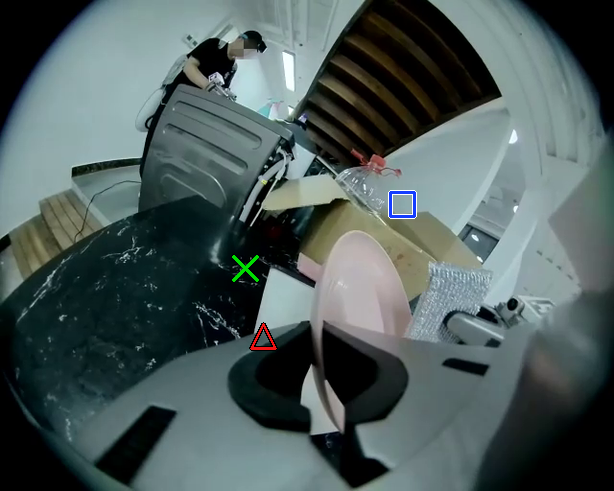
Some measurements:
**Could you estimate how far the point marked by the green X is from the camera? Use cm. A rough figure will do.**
26cm

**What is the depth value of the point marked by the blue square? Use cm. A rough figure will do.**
118cm

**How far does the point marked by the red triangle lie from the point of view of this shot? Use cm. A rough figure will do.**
8cm

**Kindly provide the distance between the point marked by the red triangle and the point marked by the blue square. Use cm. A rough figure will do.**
148cm

